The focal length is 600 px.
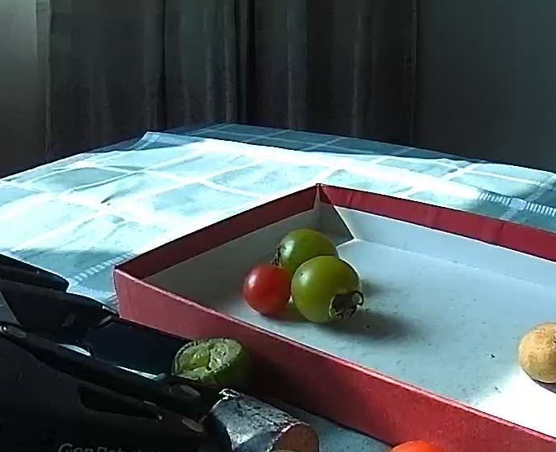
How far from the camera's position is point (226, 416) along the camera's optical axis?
0.19 meters

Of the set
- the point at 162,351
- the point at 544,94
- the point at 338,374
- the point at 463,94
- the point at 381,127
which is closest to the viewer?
the point at 338,374

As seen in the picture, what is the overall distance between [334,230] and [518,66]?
953 millimetres

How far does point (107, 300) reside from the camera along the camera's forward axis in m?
0.34

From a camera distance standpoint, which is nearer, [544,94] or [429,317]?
[429,317]

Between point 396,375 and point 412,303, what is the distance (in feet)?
0.23

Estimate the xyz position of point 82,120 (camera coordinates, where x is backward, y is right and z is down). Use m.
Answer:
(-1.055, -0.349, -0.198)

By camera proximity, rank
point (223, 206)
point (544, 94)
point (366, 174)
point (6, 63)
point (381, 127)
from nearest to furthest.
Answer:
1. point (223, 206)
2. point (366, 174)
3. point (6, 63)
4. point (544, 94)
5. point (381, 127)

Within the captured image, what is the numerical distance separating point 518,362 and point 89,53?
0.96 m

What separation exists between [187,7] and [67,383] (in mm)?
965

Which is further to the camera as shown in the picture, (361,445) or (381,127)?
(381,127)

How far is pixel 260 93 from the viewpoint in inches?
46.71

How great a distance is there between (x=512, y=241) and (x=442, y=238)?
47 mm

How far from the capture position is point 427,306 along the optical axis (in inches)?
12.76

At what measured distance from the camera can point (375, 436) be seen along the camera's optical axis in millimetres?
218

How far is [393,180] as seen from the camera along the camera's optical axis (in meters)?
0.57

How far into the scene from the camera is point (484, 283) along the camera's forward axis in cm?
35.2

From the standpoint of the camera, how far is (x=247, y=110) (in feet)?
3.92

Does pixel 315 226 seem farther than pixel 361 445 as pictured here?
Yes

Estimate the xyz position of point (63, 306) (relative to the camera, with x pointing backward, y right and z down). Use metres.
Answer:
(-0.219, -0.081, 0.028)

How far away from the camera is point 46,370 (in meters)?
0.15

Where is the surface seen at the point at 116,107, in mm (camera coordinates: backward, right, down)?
(-1094, -296, -225)

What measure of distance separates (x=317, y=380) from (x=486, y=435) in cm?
7.0
